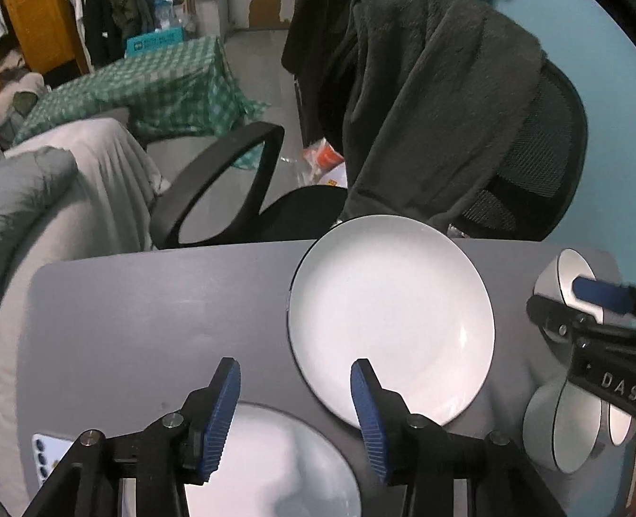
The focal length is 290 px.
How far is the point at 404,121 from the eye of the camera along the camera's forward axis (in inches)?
15.97

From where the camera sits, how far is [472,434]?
20.3cm

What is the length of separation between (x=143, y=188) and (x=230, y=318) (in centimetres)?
94.2

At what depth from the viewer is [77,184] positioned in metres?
0.551

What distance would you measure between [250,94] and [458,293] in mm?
1615

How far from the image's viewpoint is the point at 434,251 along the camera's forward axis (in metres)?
0.238

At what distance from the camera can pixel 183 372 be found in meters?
0.198

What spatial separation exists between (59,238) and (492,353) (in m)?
0.814

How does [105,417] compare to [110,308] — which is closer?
[105,417]

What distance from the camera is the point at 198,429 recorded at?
66 mm

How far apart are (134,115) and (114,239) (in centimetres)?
70.7

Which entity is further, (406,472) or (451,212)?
(451,212)

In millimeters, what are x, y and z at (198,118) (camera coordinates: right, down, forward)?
(-524, -655, 1144)

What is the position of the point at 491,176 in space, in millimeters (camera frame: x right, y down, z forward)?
(281, -139, 399)

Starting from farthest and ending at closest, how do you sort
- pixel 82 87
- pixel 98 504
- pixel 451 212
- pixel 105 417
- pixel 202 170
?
1. pixel 82 87
2. pixel 451 212
3. pixel 202 170
4. pixel 105 417
5. pixel 98 504

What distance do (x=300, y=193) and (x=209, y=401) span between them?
509 mm

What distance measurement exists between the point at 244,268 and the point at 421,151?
346 millimetres

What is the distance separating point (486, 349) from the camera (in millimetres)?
201

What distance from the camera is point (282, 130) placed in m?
0.465

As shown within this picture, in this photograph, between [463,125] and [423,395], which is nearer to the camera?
[423,395]

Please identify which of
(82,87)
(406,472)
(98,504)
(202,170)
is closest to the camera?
(98,504)

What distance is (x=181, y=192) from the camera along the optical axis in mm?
346

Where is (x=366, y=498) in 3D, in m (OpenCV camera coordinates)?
(0.044, 0.188, 0.172)
